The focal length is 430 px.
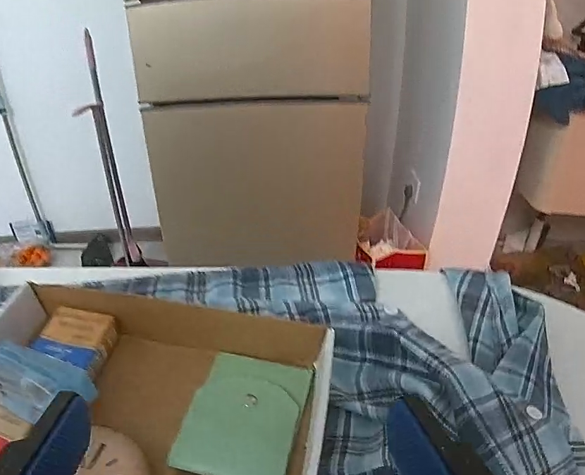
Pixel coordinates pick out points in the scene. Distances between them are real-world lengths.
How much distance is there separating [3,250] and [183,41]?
1.41 meters

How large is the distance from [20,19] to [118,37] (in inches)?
15.38

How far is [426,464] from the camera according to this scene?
3.22 inches

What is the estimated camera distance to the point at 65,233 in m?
1.69

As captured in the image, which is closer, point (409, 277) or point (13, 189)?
point (409, 277)

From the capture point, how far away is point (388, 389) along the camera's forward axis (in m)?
0.27

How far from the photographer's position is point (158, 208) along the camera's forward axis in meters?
1.08

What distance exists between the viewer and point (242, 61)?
88.7 cm

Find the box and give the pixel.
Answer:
[304,430]

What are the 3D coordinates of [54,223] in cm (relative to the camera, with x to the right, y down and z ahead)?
(-100.8, -8.0, 165.5)

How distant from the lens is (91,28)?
4.068 ft

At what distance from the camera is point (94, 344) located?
0.908 ft

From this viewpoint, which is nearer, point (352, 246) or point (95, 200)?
point (352, 246)

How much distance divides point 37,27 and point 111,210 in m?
0.80

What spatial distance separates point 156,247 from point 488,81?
4.306ft

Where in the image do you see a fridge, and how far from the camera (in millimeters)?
[247, 43], 865 millimeters

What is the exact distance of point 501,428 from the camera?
0.715 ft

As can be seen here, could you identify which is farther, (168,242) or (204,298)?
(168,242)

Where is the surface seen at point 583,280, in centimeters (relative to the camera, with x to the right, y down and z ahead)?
(130.0, 14.8, 159.7)
